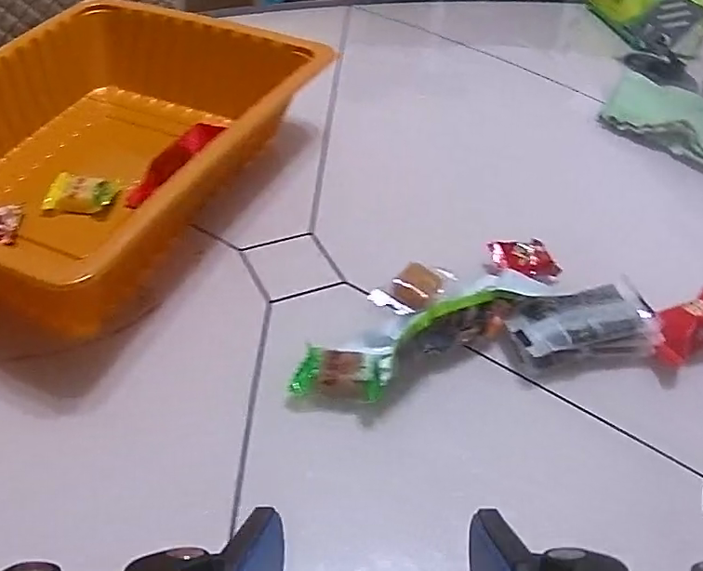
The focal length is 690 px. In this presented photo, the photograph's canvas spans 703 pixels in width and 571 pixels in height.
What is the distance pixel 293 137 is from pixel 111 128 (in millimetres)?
132

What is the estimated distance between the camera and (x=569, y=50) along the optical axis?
0.70 metres

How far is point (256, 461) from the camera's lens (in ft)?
0.98

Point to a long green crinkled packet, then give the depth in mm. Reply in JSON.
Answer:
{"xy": [397, 346], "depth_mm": 309}

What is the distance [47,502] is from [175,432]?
6.7cm

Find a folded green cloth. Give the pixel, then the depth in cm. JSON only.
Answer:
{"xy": [671, 114], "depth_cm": 56.8}

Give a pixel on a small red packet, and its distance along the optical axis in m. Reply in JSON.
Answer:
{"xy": [523, 258], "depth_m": 0.397}

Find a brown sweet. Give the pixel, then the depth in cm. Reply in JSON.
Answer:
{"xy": [417, 283], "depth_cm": 37.2}

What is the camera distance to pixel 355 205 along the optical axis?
0.44m

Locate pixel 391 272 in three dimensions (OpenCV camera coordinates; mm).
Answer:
(22, -7, 398)

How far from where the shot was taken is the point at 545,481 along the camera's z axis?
0.31 metres

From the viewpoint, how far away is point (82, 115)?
48.4 cm

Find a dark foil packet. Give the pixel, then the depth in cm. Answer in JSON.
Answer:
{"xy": [583, 328], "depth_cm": 34.7}

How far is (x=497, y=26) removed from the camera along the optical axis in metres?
0.72

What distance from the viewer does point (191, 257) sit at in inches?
15.26

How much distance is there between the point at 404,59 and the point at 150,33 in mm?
235

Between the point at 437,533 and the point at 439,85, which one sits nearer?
the point at 437,533

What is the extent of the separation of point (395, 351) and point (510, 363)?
0.08m

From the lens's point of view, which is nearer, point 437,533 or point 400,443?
point 437,533

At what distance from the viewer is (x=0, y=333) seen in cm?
33.1

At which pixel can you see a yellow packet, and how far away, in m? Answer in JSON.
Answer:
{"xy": [79, 194], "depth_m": 0.393}

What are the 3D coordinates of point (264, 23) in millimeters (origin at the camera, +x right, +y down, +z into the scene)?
(-86, -257, 643)
